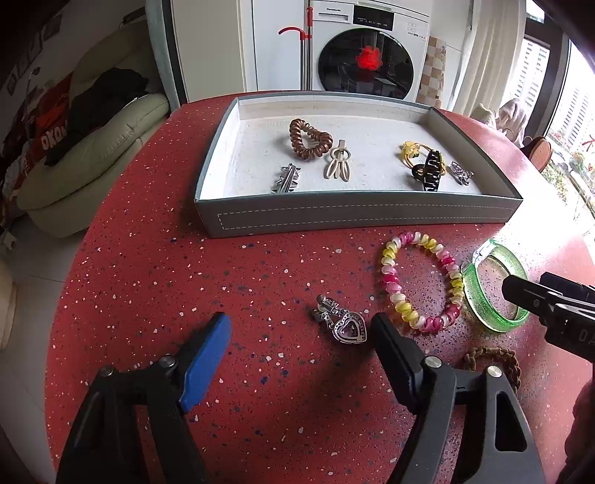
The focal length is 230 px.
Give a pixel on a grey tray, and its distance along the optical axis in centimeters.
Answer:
[357,218], 15.1 centimeters

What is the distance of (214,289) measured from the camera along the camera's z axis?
0.444 ft

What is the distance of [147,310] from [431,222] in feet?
0.721

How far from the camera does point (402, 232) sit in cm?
16.0

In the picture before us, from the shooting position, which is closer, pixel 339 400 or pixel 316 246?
pixel 339 400

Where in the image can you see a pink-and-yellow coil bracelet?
[422, 281]

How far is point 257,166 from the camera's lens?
7.86 inches

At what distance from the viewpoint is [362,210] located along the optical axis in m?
0.144

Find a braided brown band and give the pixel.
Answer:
[492,354]

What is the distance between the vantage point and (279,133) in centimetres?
23.9

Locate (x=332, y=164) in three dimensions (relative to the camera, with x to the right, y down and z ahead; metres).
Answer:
(0.029, -0.081, 0.194)

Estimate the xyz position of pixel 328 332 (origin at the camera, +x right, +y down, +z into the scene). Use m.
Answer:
(0.016, 0.043, 0.121)

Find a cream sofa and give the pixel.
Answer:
[93,156]

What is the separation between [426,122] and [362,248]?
28.4 cm

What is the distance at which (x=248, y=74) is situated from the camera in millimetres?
706

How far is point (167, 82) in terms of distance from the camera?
25.33 inches

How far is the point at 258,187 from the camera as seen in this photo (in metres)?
0.183

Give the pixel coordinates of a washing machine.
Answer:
[366,56]

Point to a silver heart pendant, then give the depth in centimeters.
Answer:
(344,324), 11.9 centimeters

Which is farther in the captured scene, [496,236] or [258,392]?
[496,236]

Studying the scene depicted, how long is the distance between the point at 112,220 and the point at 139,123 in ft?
2.201

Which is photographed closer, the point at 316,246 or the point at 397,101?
the point at 316,246

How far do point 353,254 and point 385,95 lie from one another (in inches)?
48.52
